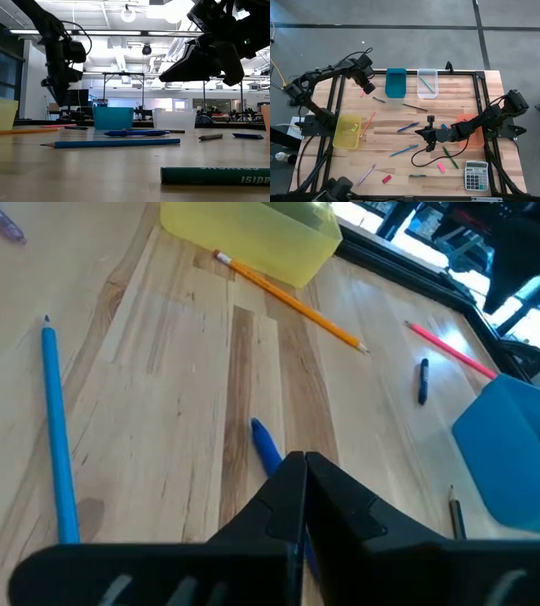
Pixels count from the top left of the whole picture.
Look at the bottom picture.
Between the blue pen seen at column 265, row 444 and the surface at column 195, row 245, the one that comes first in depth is the blue pen seen at column 265, row 444.
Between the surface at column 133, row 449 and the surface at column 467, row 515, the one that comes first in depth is the surface at column 133, row 449.
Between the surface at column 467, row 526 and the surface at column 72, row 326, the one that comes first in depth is the surface at column 72, row 326.
